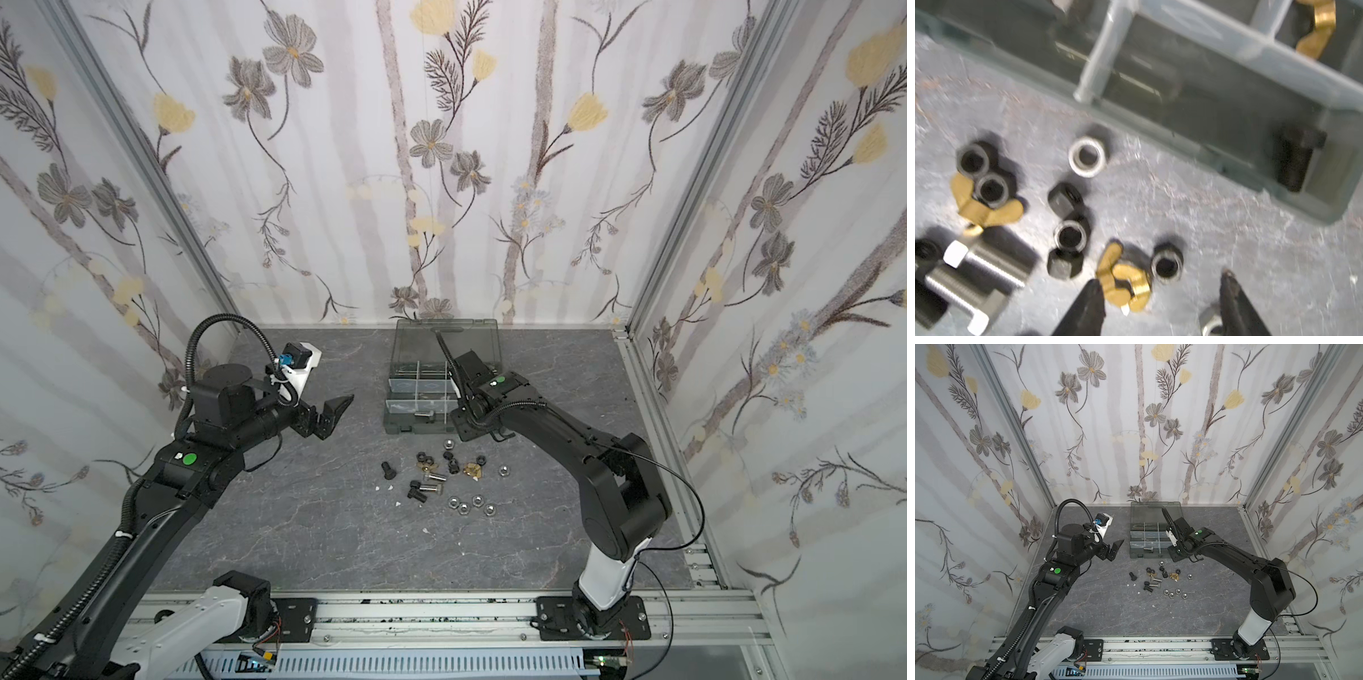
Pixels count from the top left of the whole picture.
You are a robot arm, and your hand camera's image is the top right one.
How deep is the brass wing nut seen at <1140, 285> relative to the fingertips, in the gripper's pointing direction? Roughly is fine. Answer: I'd say 3 inches.
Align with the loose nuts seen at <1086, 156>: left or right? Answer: Easy: left.
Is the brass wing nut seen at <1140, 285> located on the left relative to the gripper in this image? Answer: yes
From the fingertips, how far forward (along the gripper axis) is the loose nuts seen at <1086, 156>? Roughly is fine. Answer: Roughly 4 inches ahead of the tips.
